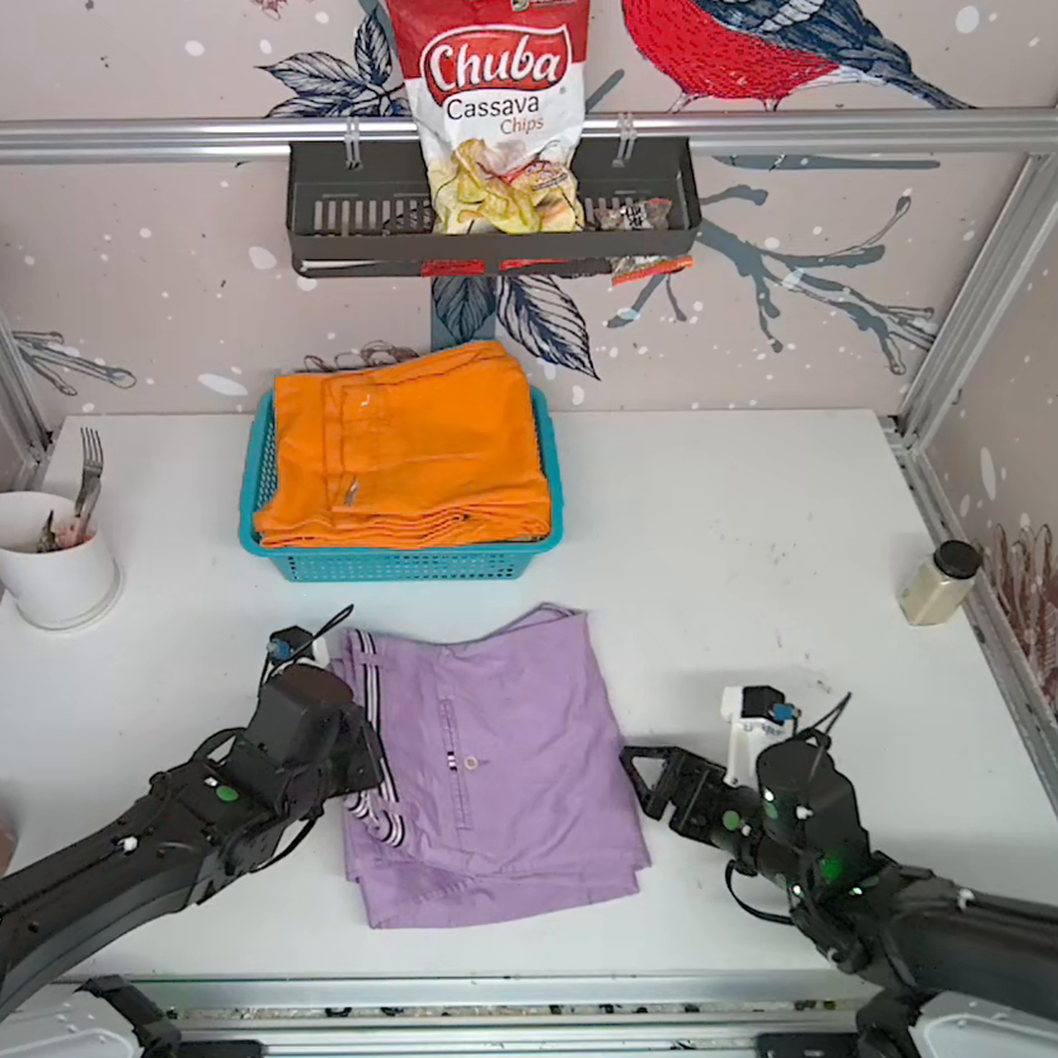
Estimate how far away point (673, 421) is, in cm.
123.5
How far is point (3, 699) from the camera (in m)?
0.997
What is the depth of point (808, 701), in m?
0.979
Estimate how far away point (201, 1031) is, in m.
0.815
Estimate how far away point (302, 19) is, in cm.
89.4
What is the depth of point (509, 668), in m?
0.972
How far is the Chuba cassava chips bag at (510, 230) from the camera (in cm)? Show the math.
True size ≈ 13.9 cm
Endpoints: (438, 231), (582, 229)
Size in the image = √((582 − 438)² + (231 − 229)²) = 144 px
Focal length ≈ 920 px
Distance from the camera = focal length × true size ÷ size in the image = 920 × 13.9 ÷ 144 = 88.8 cm
